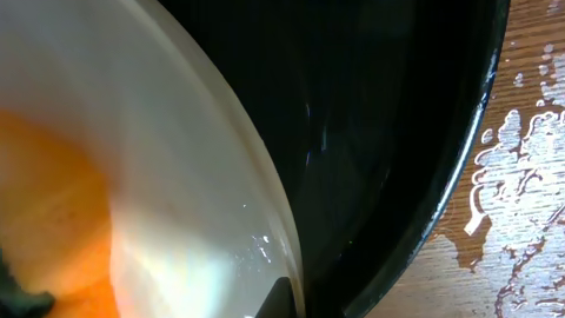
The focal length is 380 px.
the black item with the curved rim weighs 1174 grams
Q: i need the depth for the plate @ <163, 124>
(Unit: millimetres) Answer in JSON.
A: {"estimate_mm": 109}
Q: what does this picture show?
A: a close-up of a white dish holding something orange, over a black curved-rimmed item on a wet wood-look surface.
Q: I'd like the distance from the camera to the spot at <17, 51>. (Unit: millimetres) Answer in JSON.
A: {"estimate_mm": 105}
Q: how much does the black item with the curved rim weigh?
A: it weighs 1174 grams.
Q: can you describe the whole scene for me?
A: a white dish with a blurry orange thing in it fills the left side, right up close to the camera. behind it is a black item with a curved, shiny rim, sitting on a brown wood-look surface. there's clear liquid splashed on the surface at the right, and a dark pointed tip pokes in at the bottom.
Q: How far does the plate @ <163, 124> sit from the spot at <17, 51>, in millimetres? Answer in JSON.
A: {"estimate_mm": 43}
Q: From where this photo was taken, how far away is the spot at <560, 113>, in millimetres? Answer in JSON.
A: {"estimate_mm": 123}
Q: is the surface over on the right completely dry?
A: no, it's wet
